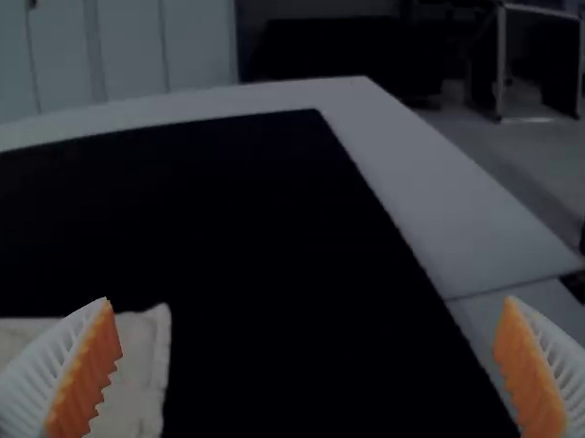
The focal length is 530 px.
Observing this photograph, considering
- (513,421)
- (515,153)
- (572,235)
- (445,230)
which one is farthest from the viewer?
(515,153)

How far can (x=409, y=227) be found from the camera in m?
0.549

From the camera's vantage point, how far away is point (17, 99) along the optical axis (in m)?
3.147

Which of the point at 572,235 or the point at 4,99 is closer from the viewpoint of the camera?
the point at 572,235

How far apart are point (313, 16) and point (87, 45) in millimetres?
1719

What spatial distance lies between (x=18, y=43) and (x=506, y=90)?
3821mm

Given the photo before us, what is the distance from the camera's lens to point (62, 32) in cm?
300.2

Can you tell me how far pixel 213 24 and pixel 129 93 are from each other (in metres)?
0.750

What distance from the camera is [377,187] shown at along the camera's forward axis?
0.636 metres

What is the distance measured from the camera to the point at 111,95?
3329 millimetres

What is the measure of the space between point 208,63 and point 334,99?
2595mm

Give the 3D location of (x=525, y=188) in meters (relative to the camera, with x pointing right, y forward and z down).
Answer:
(1.147, 2.341, -0.157)

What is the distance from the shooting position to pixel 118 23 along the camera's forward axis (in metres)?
3.070

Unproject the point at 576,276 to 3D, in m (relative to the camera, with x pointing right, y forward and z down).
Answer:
(0.284, 0.450, 0.056)

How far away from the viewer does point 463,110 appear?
339.4 cm

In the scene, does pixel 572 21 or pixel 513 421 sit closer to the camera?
pixel 513 421

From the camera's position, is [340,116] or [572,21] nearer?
[340,116]

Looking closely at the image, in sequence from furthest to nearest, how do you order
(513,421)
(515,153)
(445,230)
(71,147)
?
(515,153) > (71,147) > (445,230) > (513,421)

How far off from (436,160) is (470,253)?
0.246 m

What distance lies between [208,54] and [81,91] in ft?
3.039

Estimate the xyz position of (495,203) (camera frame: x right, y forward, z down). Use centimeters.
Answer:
(24.5, 59.1, -2.0)

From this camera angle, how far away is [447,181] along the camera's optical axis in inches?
25.54

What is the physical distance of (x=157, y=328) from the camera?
39.6cm
